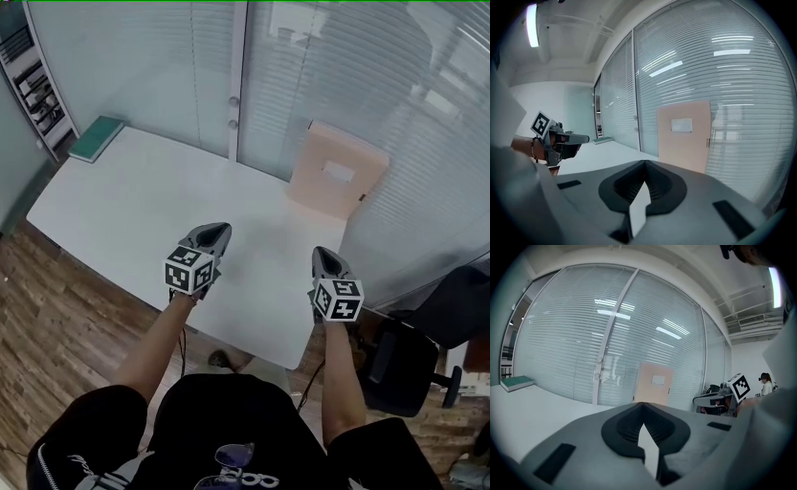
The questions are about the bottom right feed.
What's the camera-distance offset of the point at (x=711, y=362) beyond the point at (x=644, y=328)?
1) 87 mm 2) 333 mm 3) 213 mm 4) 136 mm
2) 333 mm
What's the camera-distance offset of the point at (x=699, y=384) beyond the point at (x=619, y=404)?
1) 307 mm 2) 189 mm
1) 307 mm
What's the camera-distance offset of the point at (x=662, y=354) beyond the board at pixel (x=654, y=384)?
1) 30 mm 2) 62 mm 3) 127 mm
3) 127 mm
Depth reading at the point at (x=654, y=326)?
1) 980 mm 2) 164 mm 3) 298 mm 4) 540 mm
4) 540 mm
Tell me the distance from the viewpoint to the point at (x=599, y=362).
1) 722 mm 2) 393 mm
2) 393 mm
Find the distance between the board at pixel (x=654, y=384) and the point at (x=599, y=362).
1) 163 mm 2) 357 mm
2) 357 mm
